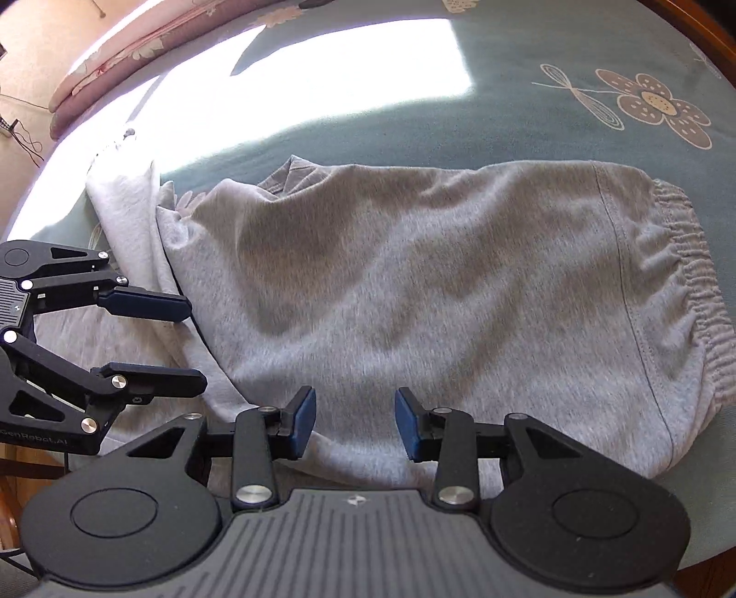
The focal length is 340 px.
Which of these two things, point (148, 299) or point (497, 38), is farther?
point (497, 38)

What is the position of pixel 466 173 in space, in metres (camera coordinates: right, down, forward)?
(0.076, -0.102, 0.222)

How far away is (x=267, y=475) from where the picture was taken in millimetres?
65

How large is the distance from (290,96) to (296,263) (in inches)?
9.61

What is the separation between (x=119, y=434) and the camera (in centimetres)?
23.4

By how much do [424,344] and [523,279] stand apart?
7.3 centimetres

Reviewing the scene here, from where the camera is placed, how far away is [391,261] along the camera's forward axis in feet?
0.72

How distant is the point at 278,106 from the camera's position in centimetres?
33.7

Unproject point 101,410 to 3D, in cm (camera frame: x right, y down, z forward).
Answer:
(-10.8, 3.9, 11.1)

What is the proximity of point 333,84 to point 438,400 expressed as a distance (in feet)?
1.13

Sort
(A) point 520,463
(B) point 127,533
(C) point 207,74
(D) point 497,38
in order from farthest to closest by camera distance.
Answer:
(C) point 207,74 → (D) point 497,38 → (A) point 520,463 → (B) point 127,533

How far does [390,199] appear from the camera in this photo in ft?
0.77

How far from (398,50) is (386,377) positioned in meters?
0.38

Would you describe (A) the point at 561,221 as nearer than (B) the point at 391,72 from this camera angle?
Yes

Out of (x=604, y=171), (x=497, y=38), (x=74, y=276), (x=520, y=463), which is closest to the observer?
(x=520, y=463)

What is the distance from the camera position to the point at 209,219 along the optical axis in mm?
271

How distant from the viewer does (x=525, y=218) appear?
199mm

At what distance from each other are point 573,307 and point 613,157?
15.6cm

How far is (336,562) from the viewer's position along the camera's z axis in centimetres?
4.0

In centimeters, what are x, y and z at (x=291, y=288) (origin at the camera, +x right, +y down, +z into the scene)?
(-4.7, -2.0, 23.5)

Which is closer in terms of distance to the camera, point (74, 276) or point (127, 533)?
point (127, 533)

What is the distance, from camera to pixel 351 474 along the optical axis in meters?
0.17

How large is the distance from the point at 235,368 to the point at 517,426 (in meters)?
0.19
